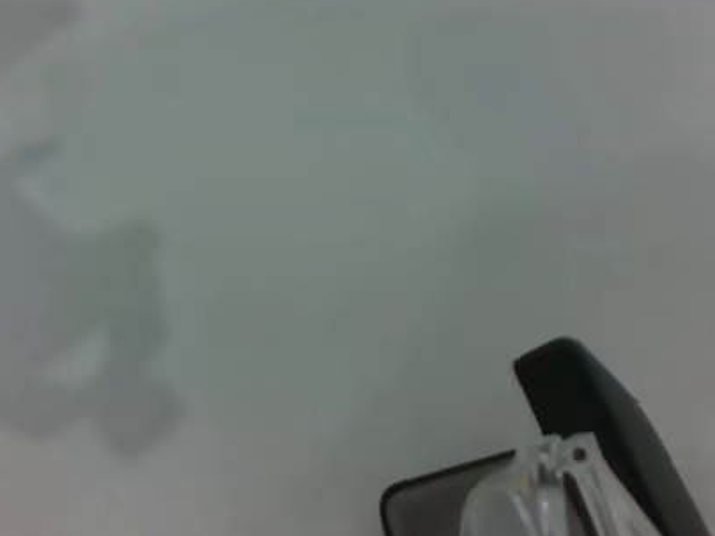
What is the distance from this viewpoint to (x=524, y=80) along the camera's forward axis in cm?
40.8

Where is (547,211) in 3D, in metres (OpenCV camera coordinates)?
(0.065, -0.019, 0.368)

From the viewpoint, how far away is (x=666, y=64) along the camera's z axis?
40.9 cm

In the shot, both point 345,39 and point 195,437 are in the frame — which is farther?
point 345,39

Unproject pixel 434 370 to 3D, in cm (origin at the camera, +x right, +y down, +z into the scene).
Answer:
(2.4, 3.2, 33.5)

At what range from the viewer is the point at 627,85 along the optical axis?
0.403 m

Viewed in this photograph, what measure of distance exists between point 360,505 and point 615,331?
97mm

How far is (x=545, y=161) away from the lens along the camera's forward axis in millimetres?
381

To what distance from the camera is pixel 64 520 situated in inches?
12.35

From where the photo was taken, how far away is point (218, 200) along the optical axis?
384 mm

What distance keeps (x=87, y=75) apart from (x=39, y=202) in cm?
6.9

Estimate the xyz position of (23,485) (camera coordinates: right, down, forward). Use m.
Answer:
(-0.101, 0.066, 0.321)

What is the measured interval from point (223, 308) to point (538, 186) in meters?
0.117

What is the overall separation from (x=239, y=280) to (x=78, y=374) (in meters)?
0.061

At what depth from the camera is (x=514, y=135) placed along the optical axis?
39.0cm

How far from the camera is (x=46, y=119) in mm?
420

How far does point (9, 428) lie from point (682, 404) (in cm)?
20.5

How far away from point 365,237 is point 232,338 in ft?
0.192

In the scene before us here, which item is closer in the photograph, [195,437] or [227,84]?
[195,437]

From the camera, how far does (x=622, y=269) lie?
1.157ft
